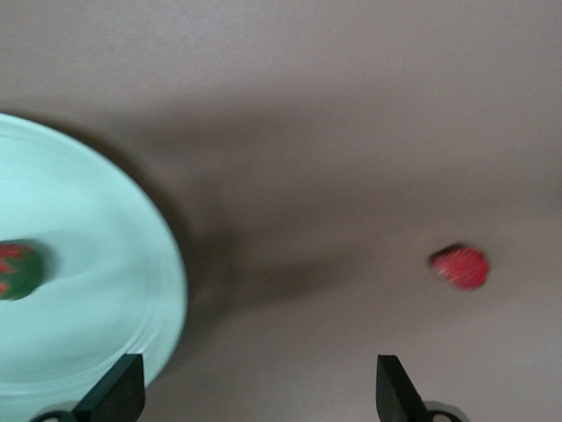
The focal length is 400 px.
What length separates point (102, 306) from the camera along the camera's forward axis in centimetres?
24.2

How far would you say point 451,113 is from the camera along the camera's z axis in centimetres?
25.0

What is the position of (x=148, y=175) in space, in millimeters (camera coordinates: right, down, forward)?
(-76, -20, 228)

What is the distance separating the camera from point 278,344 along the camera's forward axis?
11.11 inches

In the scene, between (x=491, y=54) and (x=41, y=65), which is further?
(x=491, y=54)

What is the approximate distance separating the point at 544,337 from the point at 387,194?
0.208 m

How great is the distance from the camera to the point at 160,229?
0.713 ft

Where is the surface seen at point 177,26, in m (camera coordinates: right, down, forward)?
(-0.054, -0.096, 0.206)

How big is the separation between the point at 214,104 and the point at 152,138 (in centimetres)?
4.0

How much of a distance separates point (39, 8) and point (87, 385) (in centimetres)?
21.8

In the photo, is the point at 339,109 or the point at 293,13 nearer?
the point at 293,13

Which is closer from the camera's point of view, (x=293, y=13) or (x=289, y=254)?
(x=293, y=13)

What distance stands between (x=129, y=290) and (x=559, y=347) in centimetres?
35.7

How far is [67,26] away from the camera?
19.8cm

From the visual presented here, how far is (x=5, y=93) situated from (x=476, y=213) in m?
0.296

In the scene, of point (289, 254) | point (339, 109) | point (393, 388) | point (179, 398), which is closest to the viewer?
point (393, 388)

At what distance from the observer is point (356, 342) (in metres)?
0.294

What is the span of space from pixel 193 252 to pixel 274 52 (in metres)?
0.129

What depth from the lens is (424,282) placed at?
0.944ft

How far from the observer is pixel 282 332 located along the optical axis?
27.9 centimetres

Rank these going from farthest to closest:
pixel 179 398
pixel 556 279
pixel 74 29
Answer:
pixel 556 279 > pixel 179 398 > pixel 74 29

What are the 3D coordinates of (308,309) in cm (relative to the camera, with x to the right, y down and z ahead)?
(1.9, 7.0, 27.7)

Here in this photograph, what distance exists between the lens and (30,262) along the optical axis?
0.696 ft
